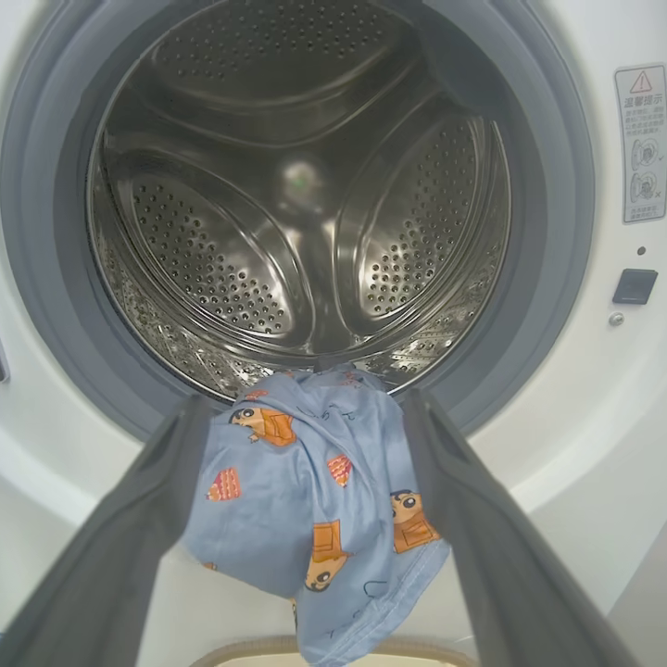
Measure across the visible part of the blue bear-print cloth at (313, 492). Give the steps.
Real size ~ 19.1 cm
Opposite edges: (226, 411), (420, 592)
Apparent size = sqrt((420 - 226)**2 + (592 - 411)**2) = 265 px
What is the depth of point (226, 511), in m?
0.289
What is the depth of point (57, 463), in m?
0.341
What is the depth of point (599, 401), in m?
0.320
